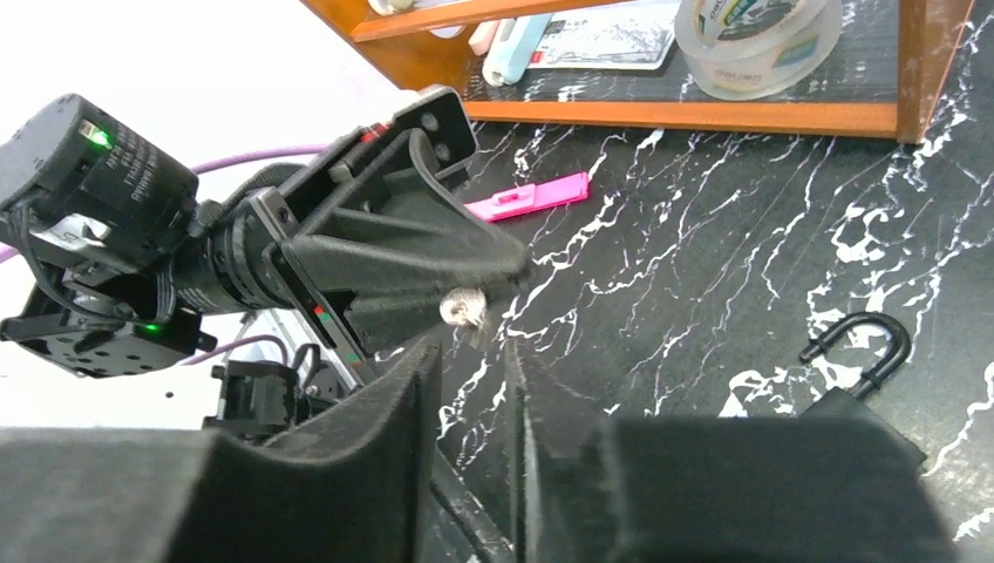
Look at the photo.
> With the gripper opened to 4 centimeters, will the small silver key fit between the fingers? Reply YES or NO.
YES.
> how far is it the black padlock at pixel [846, 406] to the pink strip at pixel [526, 196]
Approx. 31.4 centimeters.
> Which of the pink strip and the black padlock is at the front, depth-wise?
The black padlock.
